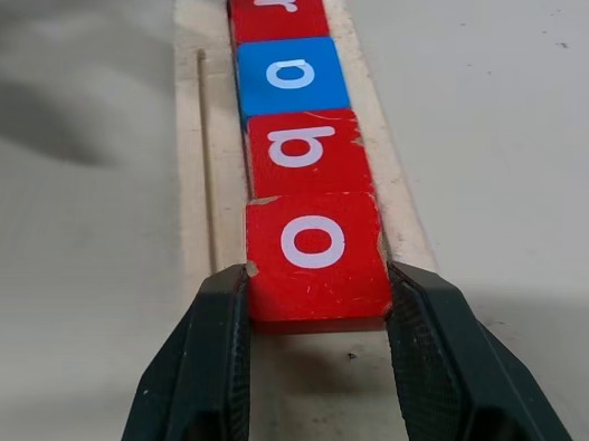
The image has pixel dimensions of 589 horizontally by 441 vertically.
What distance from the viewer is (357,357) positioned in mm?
99

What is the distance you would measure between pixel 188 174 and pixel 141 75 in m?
0.049

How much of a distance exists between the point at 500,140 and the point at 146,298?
0.360 feet

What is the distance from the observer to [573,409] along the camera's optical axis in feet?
0.312

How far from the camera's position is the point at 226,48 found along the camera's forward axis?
14.9cm

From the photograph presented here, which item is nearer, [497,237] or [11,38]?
[497,237]

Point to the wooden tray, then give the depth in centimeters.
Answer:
(201, 131), 13.1 centimeters

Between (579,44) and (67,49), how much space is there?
7.01 inches

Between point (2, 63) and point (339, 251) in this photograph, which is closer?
point (339, 251)

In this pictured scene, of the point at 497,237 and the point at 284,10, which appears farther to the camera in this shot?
the point at 284,10

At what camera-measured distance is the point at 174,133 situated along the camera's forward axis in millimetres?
135

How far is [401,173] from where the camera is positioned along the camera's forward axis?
12.4 centimetres

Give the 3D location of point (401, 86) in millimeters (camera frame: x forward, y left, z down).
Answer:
(144, -34, -43)

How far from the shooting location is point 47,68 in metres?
0.147

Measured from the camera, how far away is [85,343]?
0.331 ft

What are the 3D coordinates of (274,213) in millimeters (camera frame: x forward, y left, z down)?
(100, 5, -1)

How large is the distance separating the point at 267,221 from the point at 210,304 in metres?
0.028

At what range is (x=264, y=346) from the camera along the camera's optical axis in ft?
0.328
